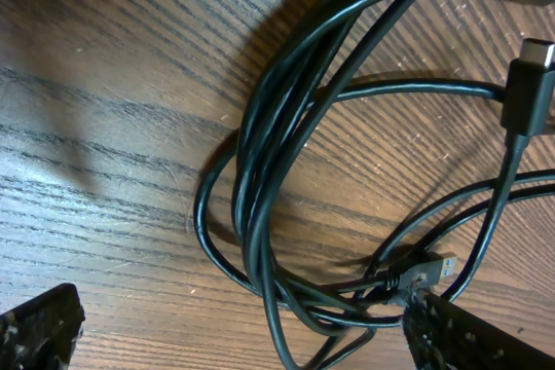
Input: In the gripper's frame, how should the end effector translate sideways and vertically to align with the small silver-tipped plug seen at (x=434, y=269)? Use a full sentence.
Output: In the gripper's own frame, pointing the fingers straight at the small silver-tipped plug seen at (x=434, y=269) calls for a shift of 10.3 centimeters right and 4.8 centimeters down.
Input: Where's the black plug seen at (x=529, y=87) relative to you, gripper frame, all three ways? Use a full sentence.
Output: The fingertips will meet the black plug seen at (x=529, y=87) after a gripper-frame move of 9.2 centimeters right, 5.4 centimeters up and 3.8 centimeters forward.
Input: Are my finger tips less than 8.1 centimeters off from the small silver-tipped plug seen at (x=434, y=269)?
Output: No.
